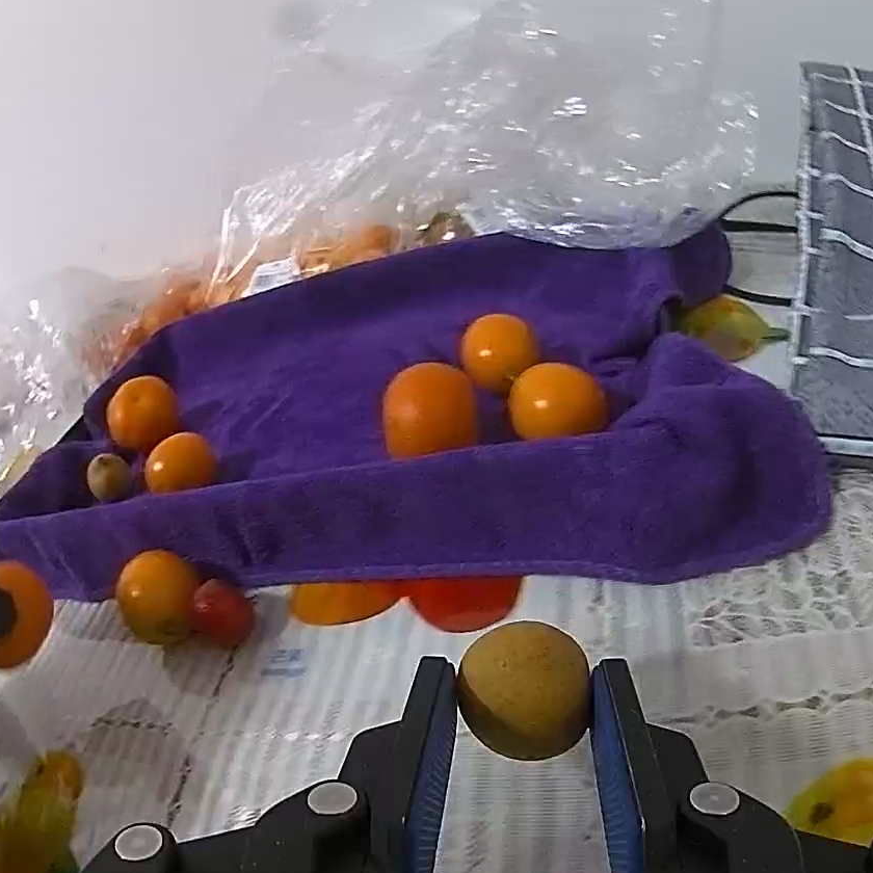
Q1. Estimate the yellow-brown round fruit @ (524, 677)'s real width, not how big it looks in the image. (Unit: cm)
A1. approximately 2.3 cm

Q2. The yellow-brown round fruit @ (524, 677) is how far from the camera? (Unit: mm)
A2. approximately 110 mm

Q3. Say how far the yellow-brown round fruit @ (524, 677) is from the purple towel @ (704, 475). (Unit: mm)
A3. approximately 82 mm

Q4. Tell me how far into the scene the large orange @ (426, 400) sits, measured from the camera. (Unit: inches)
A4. approximately 8.2 in

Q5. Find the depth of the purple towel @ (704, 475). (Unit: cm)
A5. approximately 16.5 cm

